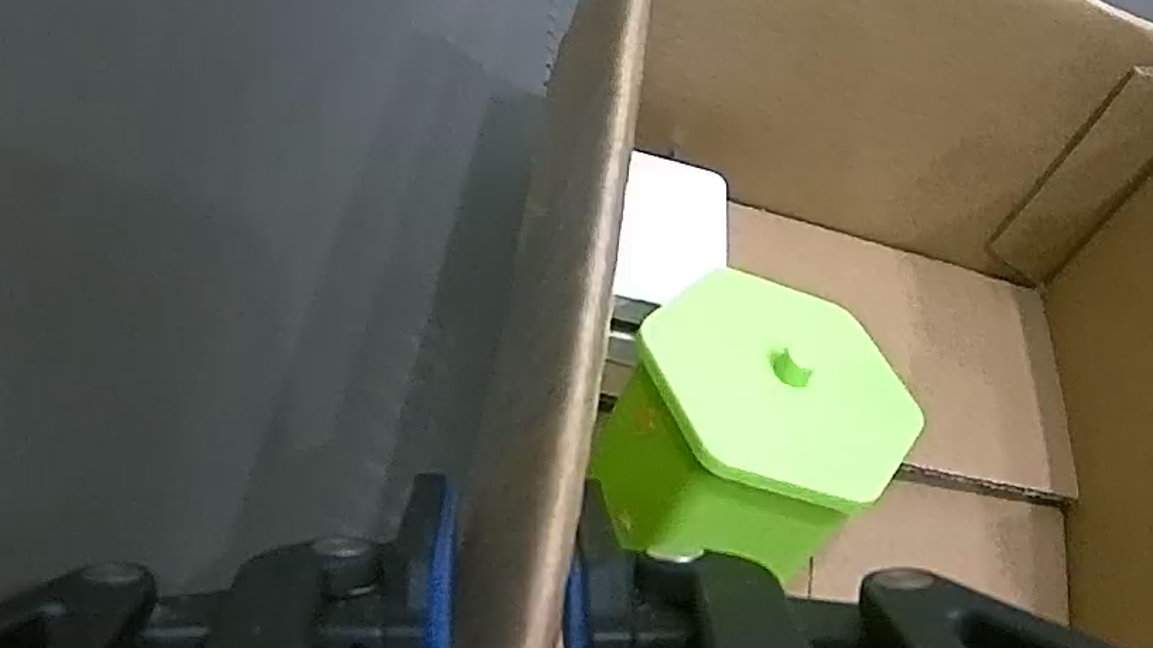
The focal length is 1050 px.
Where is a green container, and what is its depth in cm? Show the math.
Pixel: (762, 418)
Edges: (625, 385), (887, 483)
Size in pixels = sqrt((887 - 625)**2 + (483 - 385)**2) = 280 px
Physical size ~ 5.0 cm
Distance = focal length * physical size / size in pixels = 1050 * 5.0 / 280 = 18.8 cm
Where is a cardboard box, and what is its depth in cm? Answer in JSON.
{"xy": [1036, 188], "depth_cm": 25.2}
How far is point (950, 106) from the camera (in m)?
0.24
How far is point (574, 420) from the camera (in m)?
0.12
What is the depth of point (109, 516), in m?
0.15
